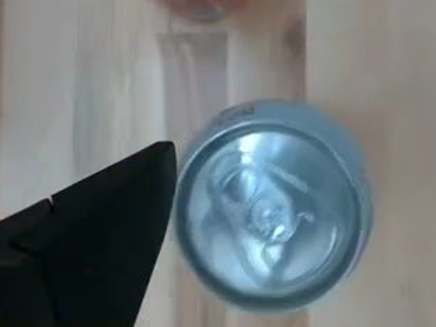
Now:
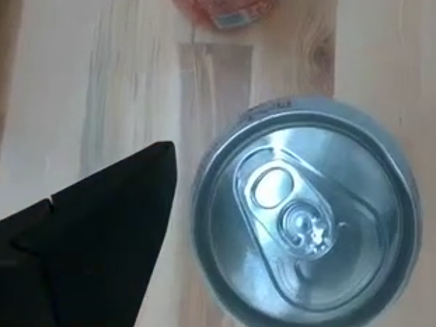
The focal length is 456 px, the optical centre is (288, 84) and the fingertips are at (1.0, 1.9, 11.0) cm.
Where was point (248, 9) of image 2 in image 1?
[220, 2]
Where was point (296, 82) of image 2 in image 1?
[270, 65]
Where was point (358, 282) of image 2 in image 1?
[315, 263]
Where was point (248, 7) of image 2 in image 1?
[220, 1]
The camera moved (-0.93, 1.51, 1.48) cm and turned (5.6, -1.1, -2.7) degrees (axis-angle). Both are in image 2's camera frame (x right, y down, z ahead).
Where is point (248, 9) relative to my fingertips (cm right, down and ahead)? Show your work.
In image 1: (220, 2)
Lens distortion: small
Corrected for the turn = (220, 2) rotated by (-5.6, 1.1, 2.7) degrees = (233, 45)
Disparity in y = 45 - 9 = 36 px
Pixels from centre = 45 - 84 = -39 px
Depth = (focal length · move down - pixels from centre · move ahead) / disparity = (456 · 1.51 - (-39) · 1.48) / 36 = (688.56 - (-57.72)) / 36 = 746.28 / 36 = 20.7 cm
Right of the camera = (x - centre x) · depth / focal length = (248 - 288) · 20.7 / 456 = -1.8 cm
Down from the camera = (y - centre y) · depth / focal length = (9 - 84) · 20.7 / 456 = -3.4 cm
Offset = (right, down, depth) - fingertips = (-1.8, -3.4, 20.7) - (1.0, 1.9, 11.0) = (-2.8, -5.3, 9.7) cm
Between the fingers? no
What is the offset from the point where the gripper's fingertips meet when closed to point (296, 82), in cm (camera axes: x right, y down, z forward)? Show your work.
In image 1: (270, 65)
Lens distortion: small
Corrected for the turn = (270, 65) rotated by (-5.6, 1.1, 2.7) degrees = (279, 109)
Disparity in y = 109 - 82 = 27 px
Pixels from centre = 109 - 84 = 25 px
Depth = (focal length · move down - pixels from centre · move ahead) / disparity = (456 · 1.51 - 25 · 1.48) / 27 = (688.56 - 37) / 27 = 651.56 / 27 = 24.1 cm
Right of the camera = (x - centre x) · depth / focal length = (296 - 288) · 24.1 / 456 = 0.4 cm
Down from the camera = (y - centre y) · depth / focal length = (82 - 84) · 24.1 / 456 = -0.1 cm
Offset = (right, down, depth) - fingertips = (0.4, -0.1, 24.1) - (1.0, 1.9, 11.0) = (-0.6, -2.0, 13.1) cm
Between the fingers? no
